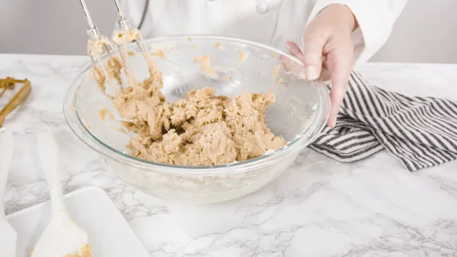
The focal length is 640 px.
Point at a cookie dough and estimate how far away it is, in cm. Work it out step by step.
Pixel: (193, 124)
Opposite edges: (117, 110), (283, 139)
Apparent span = √((283 − 117)² + (139 − 110)²) = 169 px
Real span ≈ 18.7 cm
Distance from the camera = focal length × real span ÷ apparent span = 640 × 18.7 ÷ 169 = 70.8 cm
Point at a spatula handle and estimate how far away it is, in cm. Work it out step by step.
Pixel: (51, 166)
Opposite edges: (44, 127), (59, 210)
Apparent span = √((59 − 44)² + (210 − 127)²) = 84 px
Real span ≈ 9.3 cm
Distance from the camera = focal length × real span ÷ apparent span = 640 × 9.3 ÷ 84 = 70.9 cm
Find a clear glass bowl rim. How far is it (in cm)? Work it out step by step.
Pixel: (191, 169)
Opposite edges: (65, 119), (326, 121)
Apparent span = √((326 − 65)² + (121 − 119)²) = 261 px
Real span ≈ 26.0 cm
Distance from the camera = focal length × real span ÷ apparent span = 640 × 26.0 ÷ 261 = 63.8 cm
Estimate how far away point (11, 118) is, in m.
0.815
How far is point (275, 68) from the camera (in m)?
0.782
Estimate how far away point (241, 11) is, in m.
0.903
